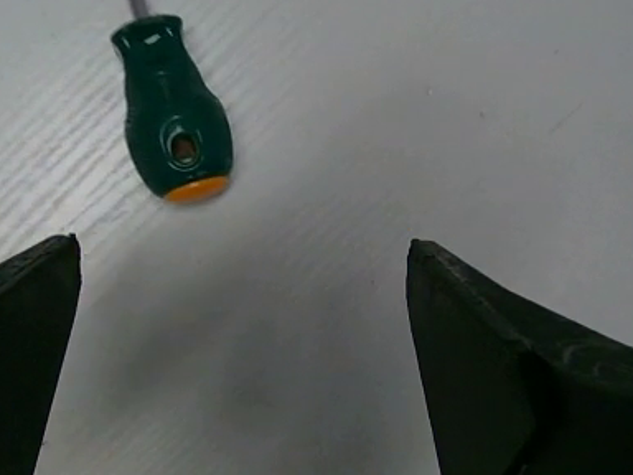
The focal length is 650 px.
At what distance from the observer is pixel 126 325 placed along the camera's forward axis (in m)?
0.227

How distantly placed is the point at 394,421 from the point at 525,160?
11.0 centimetres

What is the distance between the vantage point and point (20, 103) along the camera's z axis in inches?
8.47

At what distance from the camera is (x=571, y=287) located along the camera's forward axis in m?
0.260

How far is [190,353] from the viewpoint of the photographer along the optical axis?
232 mm

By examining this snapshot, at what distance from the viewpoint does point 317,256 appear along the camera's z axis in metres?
0.239

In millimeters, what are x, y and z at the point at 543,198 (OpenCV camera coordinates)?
(87, -15, 256)

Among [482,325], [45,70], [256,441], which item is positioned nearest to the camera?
[482,325]

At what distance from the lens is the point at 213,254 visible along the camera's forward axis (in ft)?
0.760

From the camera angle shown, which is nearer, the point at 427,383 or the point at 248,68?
the point at 427,383

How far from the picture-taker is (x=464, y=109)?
0.814 feet

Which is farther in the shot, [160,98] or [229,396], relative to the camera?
[229,396]

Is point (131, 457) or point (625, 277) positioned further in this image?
point (625, 277)

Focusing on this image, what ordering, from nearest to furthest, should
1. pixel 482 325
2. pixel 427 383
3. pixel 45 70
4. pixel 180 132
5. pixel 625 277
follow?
pixel 482 325, pixel 427 383, pixel 180 132, pixel 45 70, pixel 625 277

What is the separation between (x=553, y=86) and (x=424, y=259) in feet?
0.497

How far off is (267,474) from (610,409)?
0.193m

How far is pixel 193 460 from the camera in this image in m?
0.234

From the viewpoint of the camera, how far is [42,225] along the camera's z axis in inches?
8.62

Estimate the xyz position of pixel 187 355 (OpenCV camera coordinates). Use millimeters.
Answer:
(-46, 42, 231)

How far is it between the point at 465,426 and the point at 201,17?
173mm

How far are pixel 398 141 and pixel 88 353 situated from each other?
0.136 metres

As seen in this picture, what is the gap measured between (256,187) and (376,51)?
0.068 metres

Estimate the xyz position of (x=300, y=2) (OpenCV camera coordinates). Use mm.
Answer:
(-6, -87, 234)
